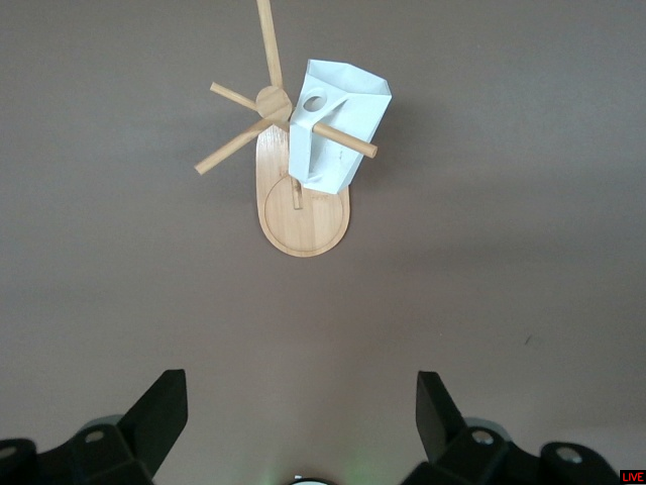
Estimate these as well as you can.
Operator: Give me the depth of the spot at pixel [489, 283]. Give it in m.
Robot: 0.625 meters.
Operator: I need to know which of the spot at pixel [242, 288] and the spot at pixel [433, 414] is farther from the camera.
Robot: The spot at pixel [242, 288].
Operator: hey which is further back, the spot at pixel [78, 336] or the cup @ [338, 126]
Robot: The spot at pixel [78, 336].
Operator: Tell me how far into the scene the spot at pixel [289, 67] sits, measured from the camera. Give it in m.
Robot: 0.557 meters.
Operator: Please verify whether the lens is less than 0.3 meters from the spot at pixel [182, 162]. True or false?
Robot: False.
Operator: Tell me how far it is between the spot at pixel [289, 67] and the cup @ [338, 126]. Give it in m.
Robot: 0.285 meters.
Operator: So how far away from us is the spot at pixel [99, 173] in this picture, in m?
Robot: 0.590 meters.
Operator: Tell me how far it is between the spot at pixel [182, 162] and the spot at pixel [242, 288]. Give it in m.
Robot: 0.215 meters.
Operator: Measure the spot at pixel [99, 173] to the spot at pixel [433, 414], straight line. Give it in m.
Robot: 0.621 meters.
